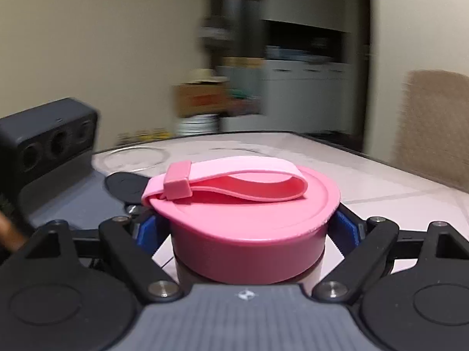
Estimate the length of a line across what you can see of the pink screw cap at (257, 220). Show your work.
Physical size ≈ 6.7 cm
Opposite edges: (168, 220), (329, 220)
Size in pixels = 329 - 168 = 161 px
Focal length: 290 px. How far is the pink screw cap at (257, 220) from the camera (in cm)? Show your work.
Depth = focal length × physical size / size in pixels = 290 × 6.7 / 161 = 12.1 cm
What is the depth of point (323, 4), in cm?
268.3
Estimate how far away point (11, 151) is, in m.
0.120
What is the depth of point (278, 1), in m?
2.397
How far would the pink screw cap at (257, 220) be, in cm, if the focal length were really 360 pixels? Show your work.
Depth = focal length × physical size / size in pixels = 360 × 6.7 / 161 = 15.0 cm
